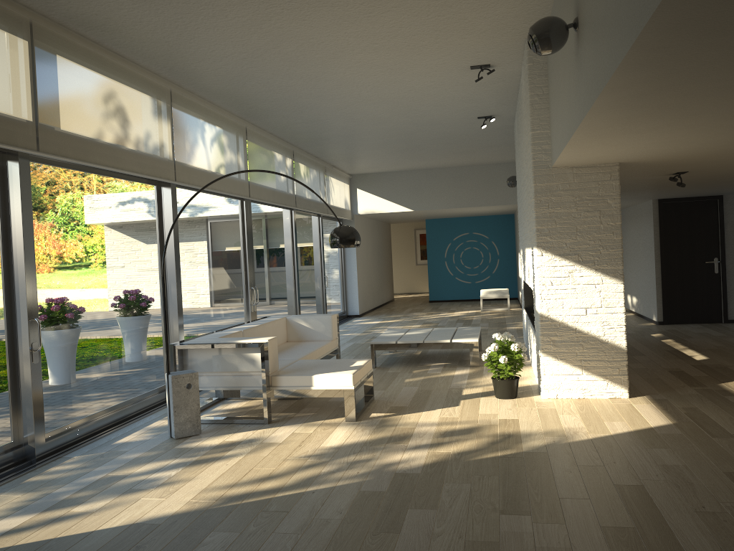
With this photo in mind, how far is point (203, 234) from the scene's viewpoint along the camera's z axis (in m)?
6.83

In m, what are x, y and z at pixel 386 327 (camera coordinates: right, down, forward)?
(0.35, 1.08, 11.43)

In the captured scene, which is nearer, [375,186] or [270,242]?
[270,242]

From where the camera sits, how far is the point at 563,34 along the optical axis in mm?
3402

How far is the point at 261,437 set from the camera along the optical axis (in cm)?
465

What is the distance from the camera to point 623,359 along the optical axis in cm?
526

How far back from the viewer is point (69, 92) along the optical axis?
464 centimetres

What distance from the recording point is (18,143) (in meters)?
4.12

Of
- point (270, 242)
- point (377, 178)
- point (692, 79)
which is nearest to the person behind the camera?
point (692, 79)

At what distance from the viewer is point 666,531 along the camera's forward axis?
281cm

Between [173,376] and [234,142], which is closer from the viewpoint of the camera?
[173,376]

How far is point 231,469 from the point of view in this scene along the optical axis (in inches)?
156

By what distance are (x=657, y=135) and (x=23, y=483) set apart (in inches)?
177

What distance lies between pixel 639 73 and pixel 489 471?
2.30 m

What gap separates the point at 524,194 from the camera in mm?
6911

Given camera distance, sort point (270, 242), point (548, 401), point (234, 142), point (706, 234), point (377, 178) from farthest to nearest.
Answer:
point (377, 178) > point (706, 234) > point (270, 242) > point (234, 142) > point (548, 401)

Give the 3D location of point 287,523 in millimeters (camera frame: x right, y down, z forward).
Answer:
(-389, 1247, 3097)

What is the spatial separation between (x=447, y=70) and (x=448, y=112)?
1.88 m

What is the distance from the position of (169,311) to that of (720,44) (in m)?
5.15

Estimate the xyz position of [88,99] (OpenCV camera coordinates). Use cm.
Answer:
(-213, -128, 486)

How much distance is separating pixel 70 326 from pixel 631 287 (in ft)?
32.6

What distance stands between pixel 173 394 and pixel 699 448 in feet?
11.7

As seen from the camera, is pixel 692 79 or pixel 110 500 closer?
pixel 692 79
